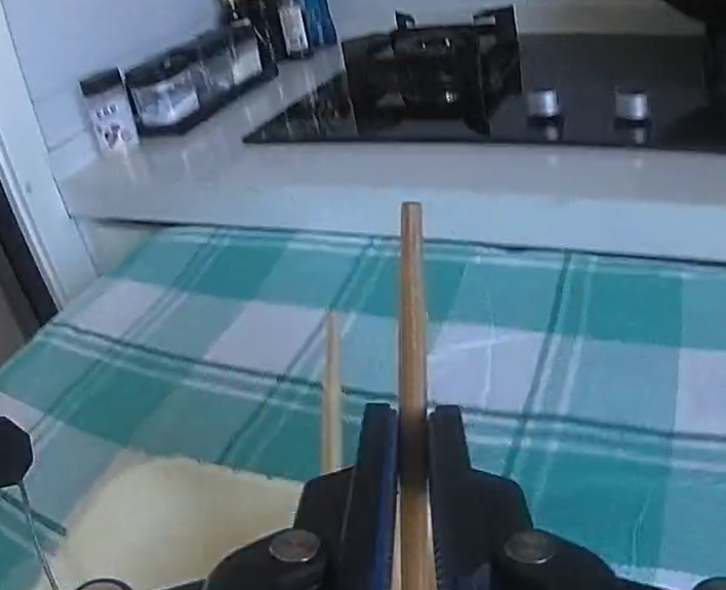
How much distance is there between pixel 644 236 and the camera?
0.46 metres

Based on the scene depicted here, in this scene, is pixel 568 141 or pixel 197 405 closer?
pixel 197 405

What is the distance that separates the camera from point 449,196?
1.701ft

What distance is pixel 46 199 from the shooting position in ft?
2.42

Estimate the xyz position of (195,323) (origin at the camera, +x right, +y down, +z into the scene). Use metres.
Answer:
(-0.144, 0.026, 0.530)

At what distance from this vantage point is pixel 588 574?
73mm

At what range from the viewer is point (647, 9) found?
0.84 metres

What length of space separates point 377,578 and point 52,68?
814mm

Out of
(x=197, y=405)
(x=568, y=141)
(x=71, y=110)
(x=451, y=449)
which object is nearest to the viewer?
(x=451, y=449)

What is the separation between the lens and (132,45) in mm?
823

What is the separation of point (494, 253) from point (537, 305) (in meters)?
0.08

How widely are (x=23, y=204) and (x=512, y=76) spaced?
25.04 inches

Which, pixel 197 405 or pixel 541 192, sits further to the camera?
pixel 541 192

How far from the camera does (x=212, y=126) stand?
2.600 feet

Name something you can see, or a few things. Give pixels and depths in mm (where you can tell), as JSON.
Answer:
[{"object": "gas hob", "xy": [604, 100]}, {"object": "bin", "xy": [173, 510], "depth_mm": 217}]

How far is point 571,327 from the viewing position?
42.7 cm

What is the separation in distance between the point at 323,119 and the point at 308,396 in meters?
0.39

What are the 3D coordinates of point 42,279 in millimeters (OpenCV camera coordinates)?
(-436, -15, 780)
